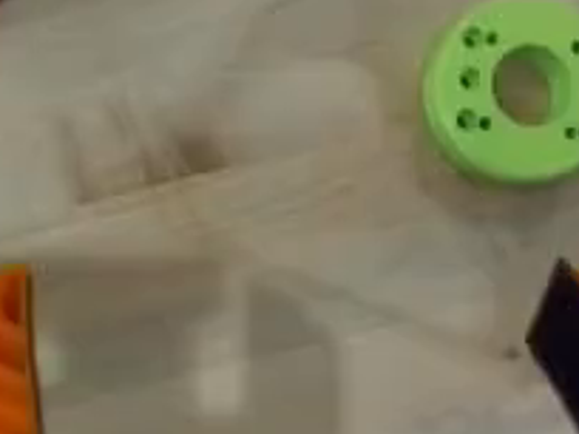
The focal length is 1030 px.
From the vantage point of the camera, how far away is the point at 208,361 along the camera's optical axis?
0.464 metres

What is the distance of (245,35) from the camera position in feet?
1.645

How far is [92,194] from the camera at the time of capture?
46.6cm

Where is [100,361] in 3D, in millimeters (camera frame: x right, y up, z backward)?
(-82, -64, -452)

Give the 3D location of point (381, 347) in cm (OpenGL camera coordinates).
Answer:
(4.0, -5.9, -48.6)

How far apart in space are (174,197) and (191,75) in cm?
5.9

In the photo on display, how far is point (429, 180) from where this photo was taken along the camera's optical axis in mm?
507

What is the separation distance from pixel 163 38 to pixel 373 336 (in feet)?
0.549

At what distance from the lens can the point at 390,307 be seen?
49.0 centimetres

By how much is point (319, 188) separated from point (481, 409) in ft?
0.403

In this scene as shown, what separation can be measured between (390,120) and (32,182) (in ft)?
0.552

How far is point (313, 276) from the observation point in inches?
19.03

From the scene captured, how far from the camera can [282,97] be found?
498mm

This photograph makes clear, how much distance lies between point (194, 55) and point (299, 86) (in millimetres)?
51

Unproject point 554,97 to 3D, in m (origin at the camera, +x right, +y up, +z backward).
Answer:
(0.117, 0.053, -0.524)

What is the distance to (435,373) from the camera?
1.609ft

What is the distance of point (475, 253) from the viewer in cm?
50.6

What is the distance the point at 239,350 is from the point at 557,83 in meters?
0.191
